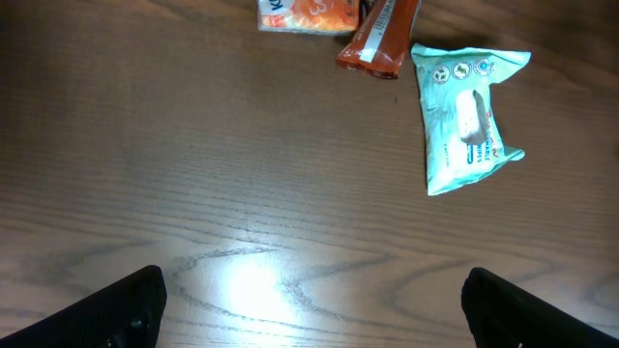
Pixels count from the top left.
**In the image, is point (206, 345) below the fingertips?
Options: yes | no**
yes

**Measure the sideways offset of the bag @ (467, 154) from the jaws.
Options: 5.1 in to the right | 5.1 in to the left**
5.1 in to the right

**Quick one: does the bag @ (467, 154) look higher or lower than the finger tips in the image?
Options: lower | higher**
higher

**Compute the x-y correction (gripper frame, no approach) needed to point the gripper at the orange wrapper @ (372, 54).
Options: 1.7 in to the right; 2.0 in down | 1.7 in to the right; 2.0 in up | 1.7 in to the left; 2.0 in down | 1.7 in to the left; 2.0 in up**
1.7 in to the right; 2.0 in up

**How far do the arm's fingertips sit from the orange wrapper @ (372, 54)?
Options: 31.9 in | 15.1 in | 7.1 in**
7.1 in

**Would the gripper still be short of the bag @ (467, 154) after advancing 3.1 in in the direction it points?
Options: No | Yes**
Yes

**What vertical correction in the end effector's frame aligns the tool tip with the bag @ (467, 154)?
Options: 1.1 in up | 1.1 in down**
1.1 in down

